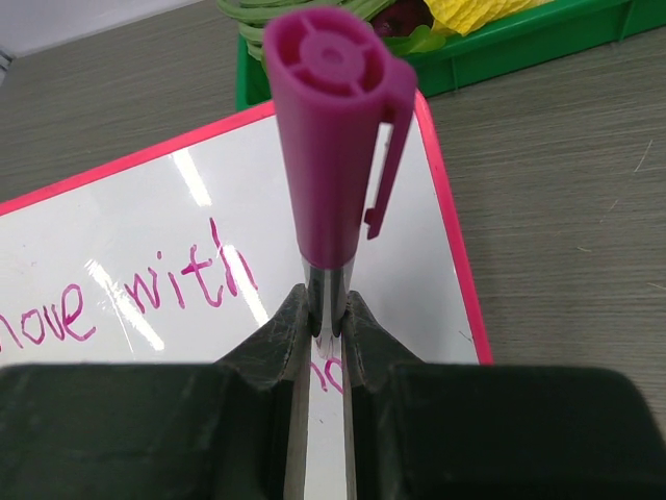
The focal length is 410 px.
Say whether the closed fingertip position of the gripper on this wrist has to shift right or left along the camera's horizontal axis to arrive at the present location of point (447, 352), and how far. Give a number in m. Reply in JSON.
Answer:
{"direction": "right", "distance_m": 0.052}

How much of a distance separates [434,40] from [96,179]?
9.31 inches

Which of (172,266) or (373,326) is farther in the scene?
(172,266)

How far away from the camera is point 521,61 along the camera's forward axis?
0.33 m

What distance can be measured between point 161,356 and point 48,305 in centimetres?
7.2

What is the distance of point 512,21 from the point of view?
284 mm

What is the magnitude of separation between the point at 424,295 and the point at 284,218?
2.71 inches

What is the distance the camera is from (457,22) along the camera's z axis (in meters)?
0.28

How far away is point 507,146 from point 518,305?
0.419ft

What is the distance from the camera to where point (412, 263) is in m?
0.17

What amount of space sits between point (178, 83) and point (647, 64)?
1.565 ft

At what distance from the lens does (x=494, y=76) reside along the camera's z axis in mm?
339

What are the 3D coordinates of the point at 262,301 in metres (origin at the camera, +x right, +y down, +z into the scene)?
(-0.034, 0.024, 0.191)

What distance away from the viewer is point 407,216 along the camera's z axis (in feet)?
0.55

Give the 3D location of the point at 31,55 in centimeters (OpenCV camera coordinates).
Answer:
(-50.7, -32.4, 67.6)

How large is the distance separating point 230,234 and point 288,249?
2.8cm

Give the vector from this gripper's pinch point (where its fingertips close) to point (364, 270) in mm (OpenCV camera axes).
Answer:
(16, -9, 27)

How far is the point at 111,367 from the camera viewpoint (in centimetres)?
3.5

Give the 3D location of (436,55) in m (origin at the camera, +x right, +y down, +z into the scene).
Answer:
(0.076, -0.144, 0.301)

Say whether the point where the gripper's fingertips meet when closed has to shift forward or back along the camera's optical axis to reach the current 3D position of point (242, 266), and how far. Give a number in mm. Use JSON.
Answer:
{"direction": "forward", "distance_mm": 39}

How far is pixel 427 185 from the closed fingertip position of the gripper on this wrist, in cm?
6.0

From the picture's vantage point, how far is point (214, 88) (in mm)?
473

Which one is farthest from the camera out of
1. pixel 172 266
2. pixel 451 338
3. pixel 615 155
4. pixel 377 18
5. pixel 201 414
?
pixel 377 18

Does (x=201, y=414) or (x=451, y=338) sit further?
(x=451, y=338)

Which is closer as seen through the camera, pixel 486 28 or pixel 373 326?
pixel 373 326

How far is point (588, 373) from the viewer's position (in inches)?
1.37

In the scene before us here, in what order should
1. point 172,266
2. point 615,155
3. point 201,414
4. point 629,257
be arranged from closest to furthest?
point 201,414
point 172,266
point 629,257
point 615,155
